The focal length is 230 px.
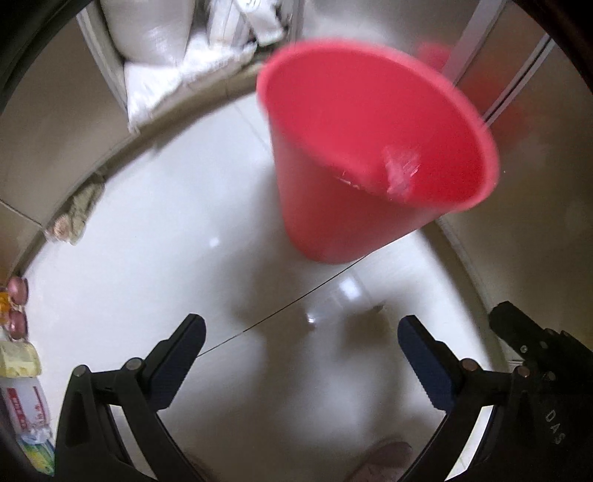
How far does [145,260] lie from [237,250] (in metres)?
0.156

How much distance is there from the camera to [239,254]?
31.6cm

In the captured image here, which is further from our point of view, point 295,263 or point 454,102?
point 295,263

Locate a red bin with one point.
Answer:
[326, 230]

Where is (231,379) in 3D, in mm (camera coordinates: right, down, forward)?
(-93, 180, 265)

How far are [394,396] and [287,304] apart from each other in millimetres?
221

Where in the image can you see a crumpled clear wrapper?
(400, 171)

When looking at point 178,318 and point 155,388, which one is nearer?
point 155,388

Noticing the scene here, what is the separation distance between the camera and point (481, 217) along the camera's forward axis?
23.9 centimetres

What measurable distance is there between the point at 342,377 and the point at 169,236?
33.3 cm

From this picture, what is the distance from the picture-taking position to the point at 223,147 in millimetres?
365

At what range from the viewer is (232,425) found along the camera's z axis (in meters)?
0.242

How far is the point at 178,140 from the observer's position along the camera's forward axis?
36.7cm

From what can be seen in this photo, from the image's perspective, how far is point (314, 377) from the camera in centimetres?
27.5

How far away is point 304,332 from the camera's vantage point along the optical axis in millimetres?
292

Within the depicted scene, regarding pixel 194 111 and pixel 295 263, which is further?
pixel 194 111

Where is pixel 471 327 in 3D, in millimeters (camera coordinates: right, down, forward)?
(313, 142, 305)

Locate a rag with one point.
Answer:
(78, 215)

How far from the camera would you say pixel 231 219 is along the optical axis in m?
0.329

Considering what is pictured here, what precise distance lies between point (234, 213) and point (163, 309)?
182 mm
